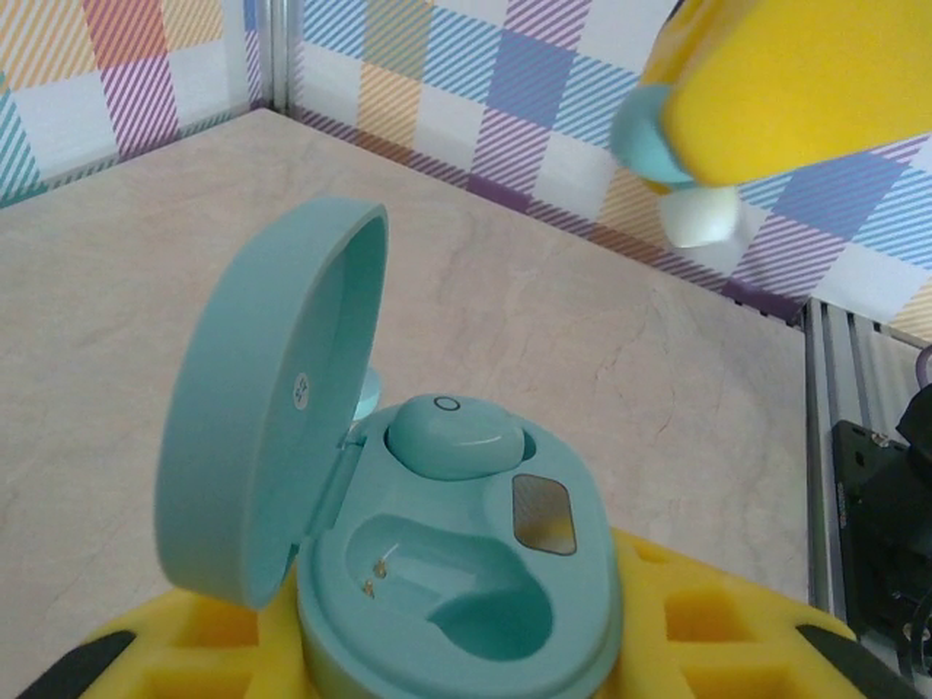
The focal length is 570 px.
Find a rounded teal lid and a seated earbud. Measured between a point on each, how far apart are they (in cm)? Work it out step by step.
Rounded teal lid: pixel (268, 407), depth ≈ 5.1 cm
Seated earbud: pixel (455, 437), depth ≈ 8.4 cm
Gap across the image ≈ 1.8 cm
Depth gap = 8.4 - 5.1 = 3.3 cm
Straight-line distance = √(gap across the image² + depth gap²) = √(1.8² + 3.3²) = 3.8 cm
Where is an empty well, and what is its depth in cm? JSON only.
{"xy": [446, 590], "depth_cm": 6.9}
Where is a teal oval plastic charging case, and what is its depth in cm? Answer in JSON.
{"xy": [479, 618], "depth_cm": 6.9}
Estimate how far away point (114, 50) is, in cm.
56.0
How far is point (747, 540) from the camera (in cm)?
39.6
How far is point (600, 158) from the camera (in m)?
0.68
